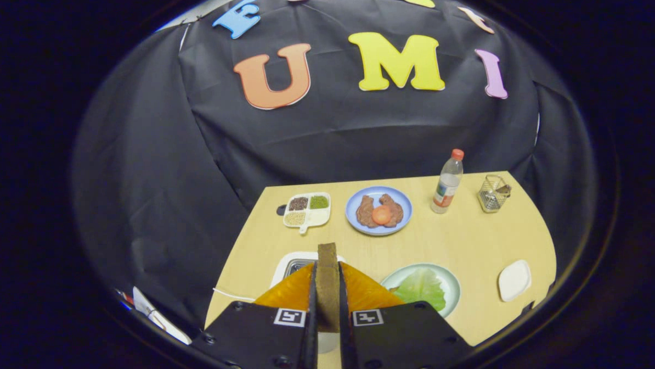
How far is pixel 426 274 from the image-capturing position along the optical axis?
12.10 inches

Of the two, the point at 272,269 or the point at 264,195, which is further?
the point at 264,195

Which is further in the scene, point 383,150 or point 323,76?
point 383,150

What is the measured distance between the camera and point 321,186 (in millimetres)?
683

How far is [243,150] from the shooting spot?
0.718 meters

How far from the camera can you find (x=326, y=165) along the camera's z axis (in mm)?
769

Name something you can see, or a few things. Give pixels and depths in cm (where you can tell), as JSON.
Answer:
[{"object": "small white dish", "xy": [514, 280]}, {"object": "white toaster", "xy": [289, 266], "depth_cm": 26.2}, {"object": "plastic bottle", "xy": [447, 182], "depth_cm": 39.7}, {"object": "pale green plate", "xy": [451, 277], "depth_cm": 27.1}, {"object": "blue plate", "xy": [354, 216], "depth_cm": 52.2}, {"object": "tomato slice", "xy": [381, 214], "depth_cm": 49.1}]

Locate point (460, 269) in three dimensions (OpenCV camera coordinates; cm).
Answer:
(33.9, 24.8, 29.8)

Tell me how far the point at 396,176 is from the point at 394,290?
0.595 m

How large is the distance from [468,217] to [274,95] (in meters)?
0.851

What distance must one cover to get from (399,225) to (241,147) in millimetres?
717

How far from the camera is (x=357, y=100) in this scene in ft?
1.944

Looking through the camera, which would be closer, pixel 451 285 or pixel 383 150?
pixel 451 285

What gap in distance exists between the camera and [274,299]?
0.252ft

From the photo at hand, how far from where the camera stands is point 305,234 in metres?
0.506

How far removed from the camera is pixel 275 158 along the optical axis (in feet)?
2.454

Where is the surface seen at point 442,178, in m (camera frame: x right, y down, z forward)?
(0.314, -0.021, 0.409)

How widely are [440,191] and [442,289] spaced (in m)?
0.309
